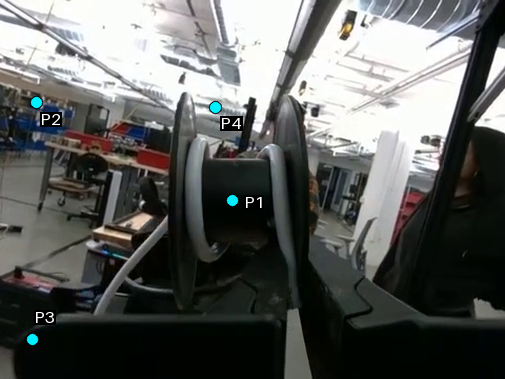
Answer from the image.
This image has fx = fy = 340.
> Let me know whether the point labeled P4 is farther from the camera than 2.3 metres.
yes
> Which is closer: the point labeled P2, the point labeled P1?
point labeled P1
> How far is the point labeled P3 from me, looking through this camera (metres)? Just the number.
0.04
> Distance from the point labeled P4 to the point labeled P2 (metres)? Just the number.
2.58
